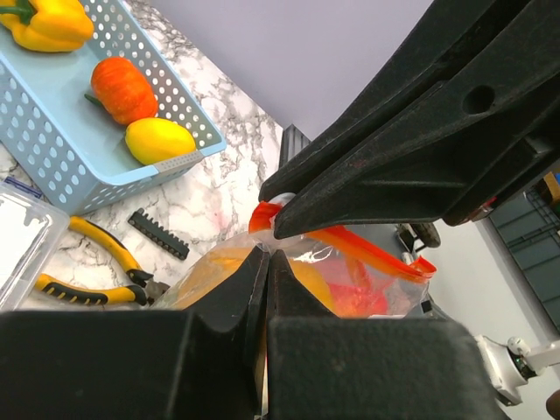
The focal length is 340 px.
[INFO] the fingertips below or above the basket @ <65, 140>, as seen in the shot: Below
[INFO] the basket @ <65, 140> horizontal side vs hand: Left
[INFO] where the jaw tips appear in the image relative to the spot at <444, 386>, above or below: Above
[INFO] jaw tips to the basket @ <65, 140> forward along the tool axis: 14.2 centimeters
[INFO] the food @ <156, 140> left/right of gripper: Left
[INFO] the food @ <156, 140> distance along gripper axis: 24.5 centimeters
